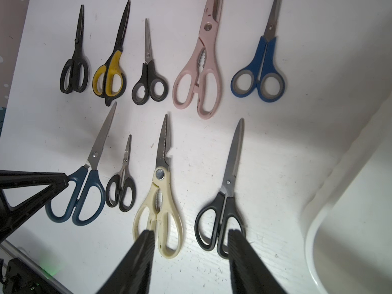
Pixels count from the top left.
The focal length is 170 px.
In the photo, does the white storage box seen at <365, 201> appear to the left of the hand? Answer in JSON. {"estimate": false}
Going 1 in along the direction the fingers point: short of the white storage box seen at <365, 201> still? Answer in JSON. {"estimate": true}
